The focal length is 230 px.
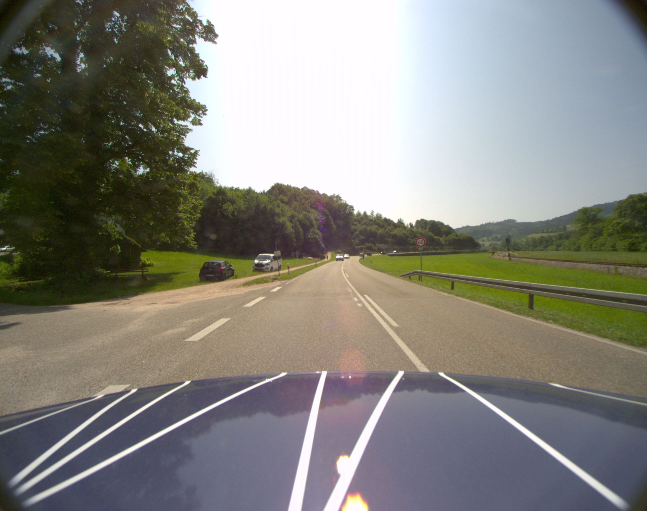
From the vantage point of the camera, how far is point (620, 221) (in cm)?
6645

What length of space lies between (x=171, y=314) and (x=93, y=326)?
1762mm

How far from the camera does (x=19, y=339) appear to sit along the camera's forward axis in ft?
16.9

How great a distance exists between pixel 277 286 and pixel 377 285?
5875 millimetres

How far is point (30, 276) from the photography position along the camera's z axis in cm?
2020

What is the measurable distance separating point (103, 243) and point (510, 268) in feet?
126

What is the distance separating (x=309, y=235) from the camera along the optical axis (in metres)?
73.1

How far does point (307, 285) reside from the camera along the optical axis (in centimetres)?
1319

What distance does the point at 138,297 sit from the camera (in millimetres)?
10787

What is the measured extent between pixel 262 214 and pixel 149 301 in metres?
46.7

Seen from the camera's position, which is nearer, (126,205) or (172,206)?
(126,205)

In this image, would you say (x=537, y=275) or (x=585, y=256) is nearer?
(x=537, y=275)

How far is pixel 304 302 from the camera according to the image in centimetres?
835

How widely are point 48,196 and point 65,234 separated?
264 cm

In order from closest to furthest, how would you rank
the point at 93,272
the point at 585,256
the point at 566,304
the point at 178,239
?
the point at 566,304 → the point at 93,272 → the point at 178,239 → the point at 585,256

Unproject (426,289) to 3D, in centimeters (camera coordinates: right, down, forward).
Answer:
(500, 152, 1120)

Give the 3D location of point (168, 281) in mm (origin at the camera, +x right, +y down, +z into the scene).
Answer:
(-10997, 1618, 15971)

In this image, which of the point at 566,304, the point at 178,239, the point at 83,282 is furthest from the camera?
the point at 178,239

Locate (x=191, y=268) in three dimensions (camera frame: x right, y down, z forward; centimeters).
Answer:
(-1380, 107, 2356)

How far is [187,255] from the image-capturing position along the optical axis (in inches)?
1550

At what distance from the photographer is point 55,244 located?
1320 cm

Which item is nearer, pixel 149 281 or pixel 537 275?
pixel 149 281

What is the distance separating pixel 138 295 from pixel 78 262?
684 centimetres
